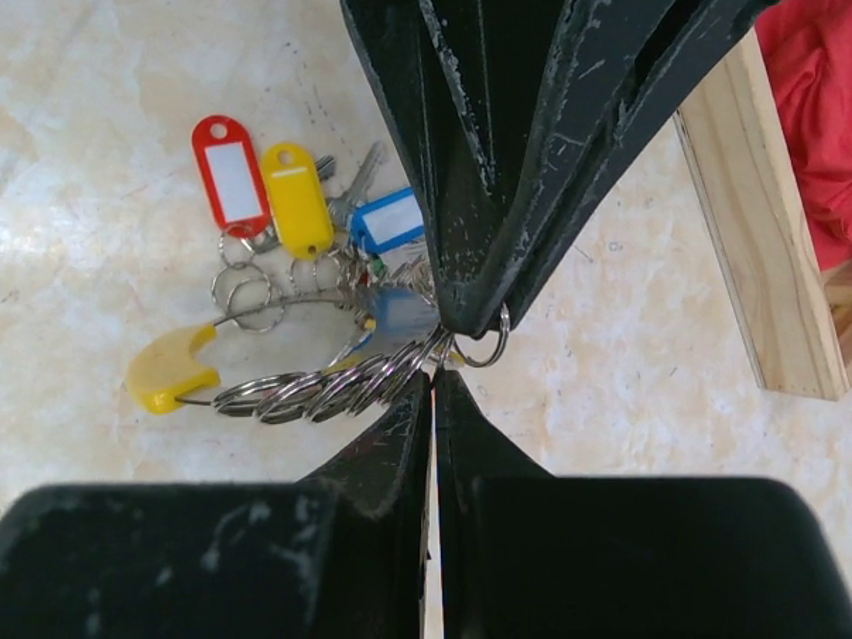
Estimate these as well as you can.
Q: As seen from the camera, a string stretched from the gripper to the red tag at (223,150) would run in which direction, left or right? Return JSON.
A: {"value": "left"}
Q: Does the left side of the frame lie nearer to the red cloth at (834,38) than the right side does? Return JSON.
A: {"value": "no"}
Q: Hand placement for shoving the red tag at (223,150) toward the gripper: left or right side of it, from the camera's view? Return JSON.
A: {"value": "left"}
